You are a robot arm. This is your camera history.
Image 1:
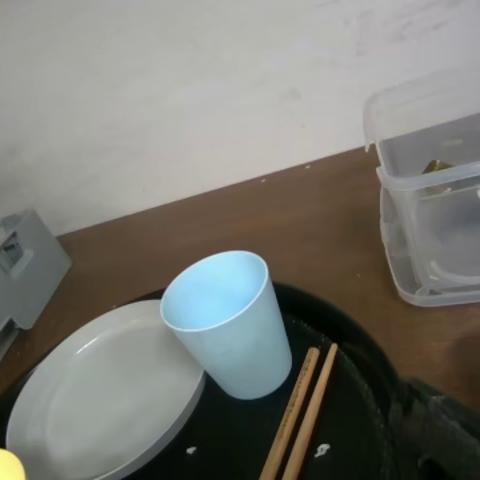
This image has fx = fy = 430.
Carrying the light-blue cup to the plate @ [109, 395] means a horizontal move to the left in the frame.
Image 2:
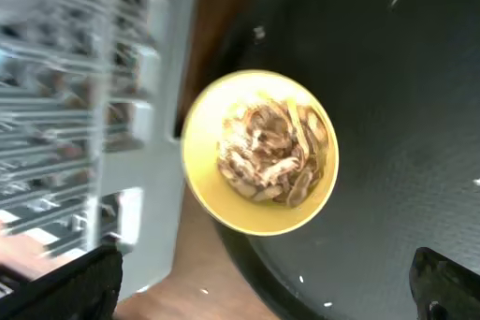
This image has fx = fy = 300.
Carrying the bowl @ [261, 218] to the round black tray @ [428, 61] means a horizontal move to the right in the frame.
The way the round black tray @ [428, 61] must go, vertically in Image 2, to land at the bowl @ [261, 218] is down.
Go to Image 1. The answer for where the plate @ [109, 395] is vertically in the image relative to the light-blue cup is down.
